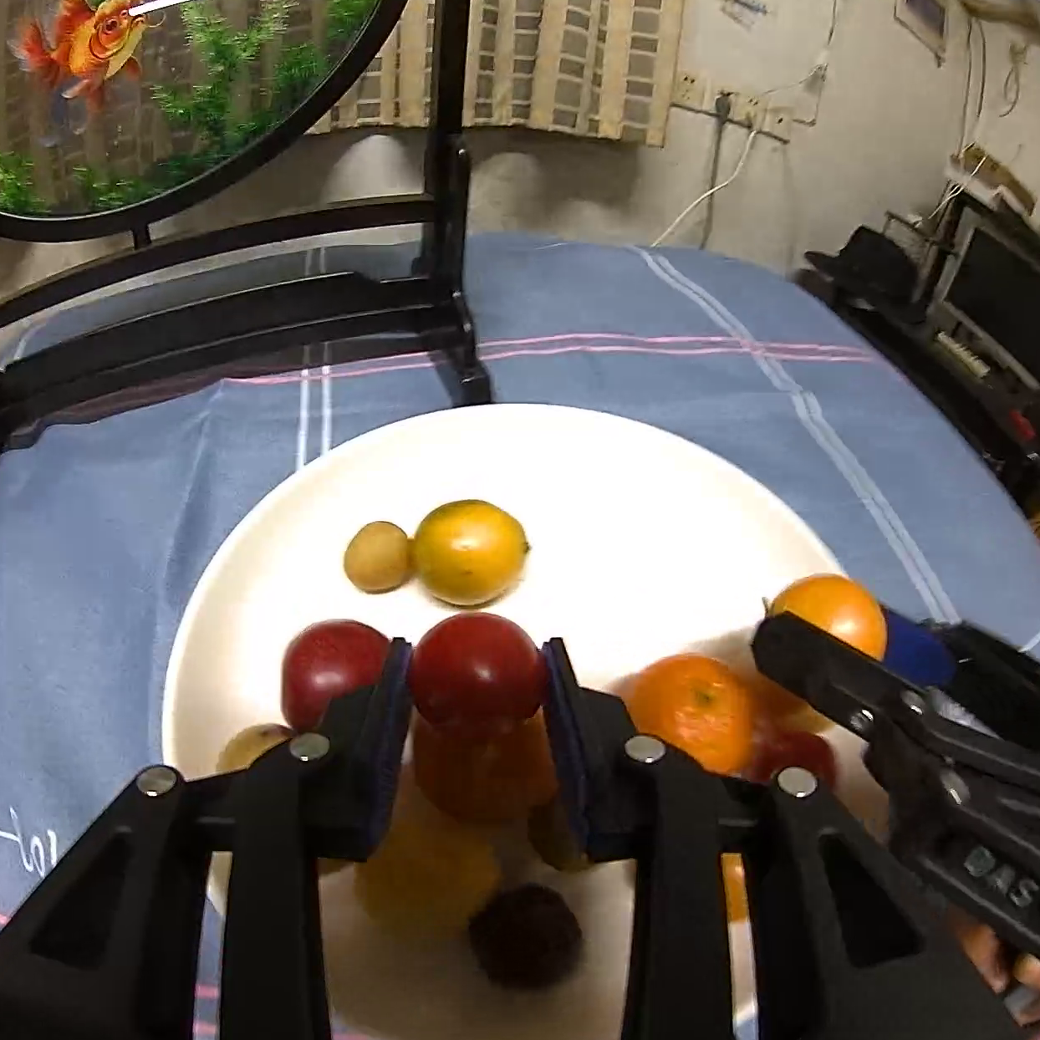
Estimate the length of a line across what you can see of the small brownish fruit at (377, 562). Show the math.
Actual size ~ 2.7 cm
Endpoints: (377, 522), (377, 593)
Size in pixels = 593 - 522 = 71 px
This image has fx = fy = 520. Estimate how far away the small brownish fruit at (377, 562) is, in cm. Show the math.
Distance from the camera = focal length * actual size / size in pixels = 520 * 2.7 / 71 = 19.8 cm
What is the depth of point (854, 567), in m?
0.213
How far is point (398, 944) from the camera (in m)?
0.108
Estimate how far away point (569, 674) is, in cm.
10.6
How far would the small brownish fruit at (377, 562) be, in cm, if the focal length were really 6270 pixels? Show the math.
Distance from the camera = focal length * actual size / size in pixels = 6270 * 2.7 / 71 = 238.4 cm
